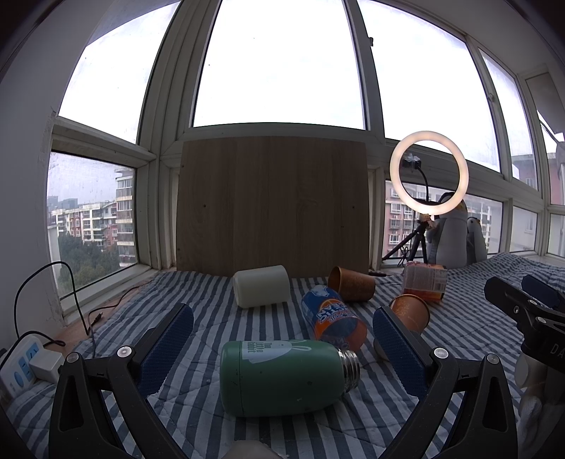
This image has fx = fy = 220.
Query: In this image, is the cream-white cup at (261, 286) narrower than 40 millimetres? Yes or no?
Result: No.
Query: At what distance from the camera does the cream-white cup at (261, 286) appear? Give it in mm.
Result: 390
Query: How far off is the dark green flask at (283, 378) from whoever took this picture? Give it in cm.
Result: 14.9
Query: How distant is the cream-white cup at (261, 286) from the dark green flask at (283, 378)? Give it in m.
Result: 0.245
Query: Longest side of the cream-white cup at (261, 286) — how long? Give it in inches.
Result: 4.1
